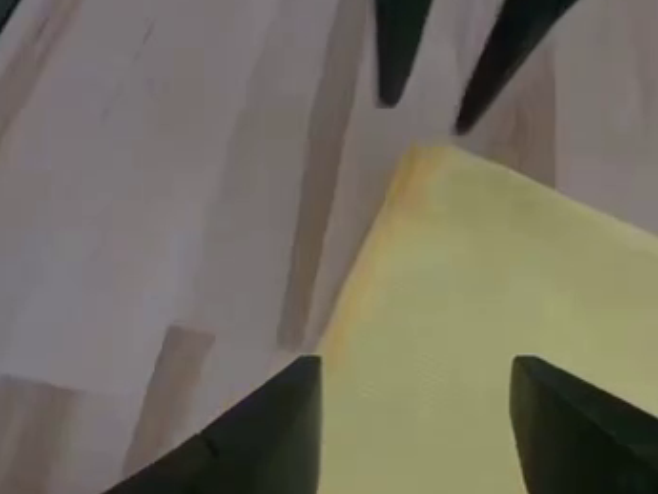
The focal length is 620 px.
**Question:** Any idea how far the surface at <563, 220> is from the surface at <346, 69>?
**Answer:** 112mm.

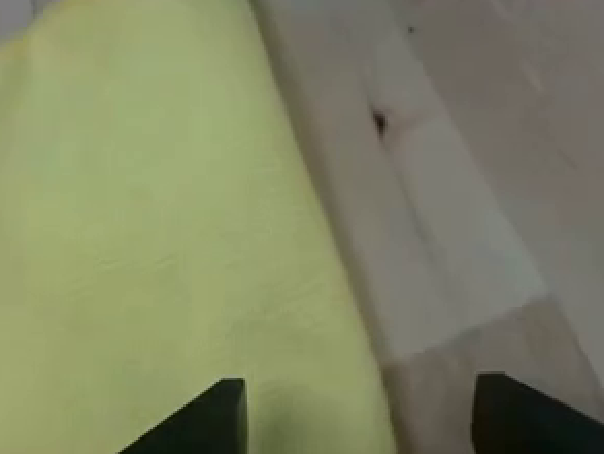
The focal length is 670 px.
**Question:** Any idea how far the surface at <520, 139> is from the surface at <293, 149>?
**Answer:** 44mm.

